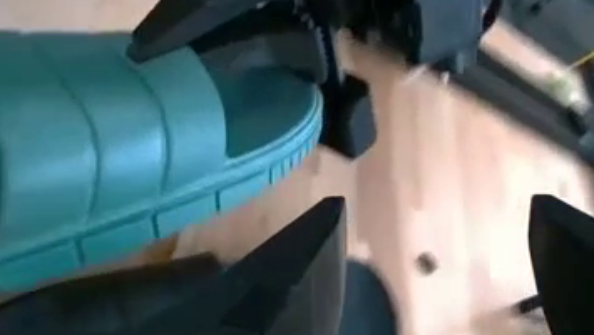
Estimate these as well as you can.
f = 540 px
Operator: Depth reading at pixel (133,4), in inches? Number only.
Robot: 15.0
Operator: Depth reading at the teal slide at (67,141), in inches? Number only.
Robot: 6.6
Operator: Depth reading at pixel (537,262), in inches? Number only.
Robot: 3.8
